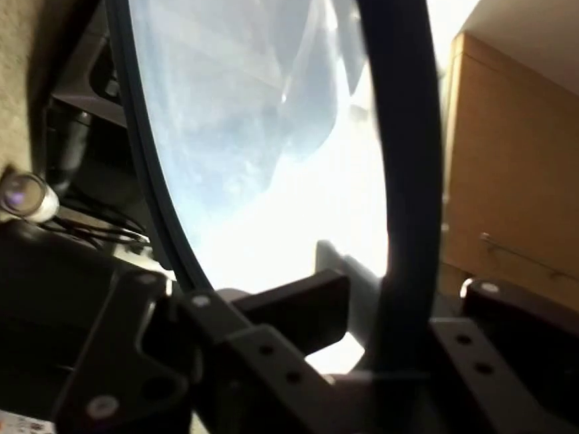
Report the depth value at point (310, 406). [centimeters] Return JSON. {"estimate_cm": 7.9}
What's the distance from my viewpoint to point (514, 390)? [centimeters] Return JSON. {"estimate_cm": 8.5}
Please tell me whether point (576, 211) or point (374, 335) is farther from the camera. Return JSON. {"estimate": "point (576, 211)"}
Checking: how far is point (127, 324) from my camera right now? [centimeters] Return JSON. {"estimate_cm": 10.5}
If you measured from the camera, would point (323, 286) or point (375, 387) be closer? Return JSON. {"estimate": "point (375, 387)"}
Report the point-to-point distance between point (310, 406) and point (374, 335). [centimeters] Return JSON. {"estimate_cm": 3.0}
Checking: how far is point (514, 390) from point (375, 387)? [centimeters] Return JSON. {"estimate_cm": 2.2}
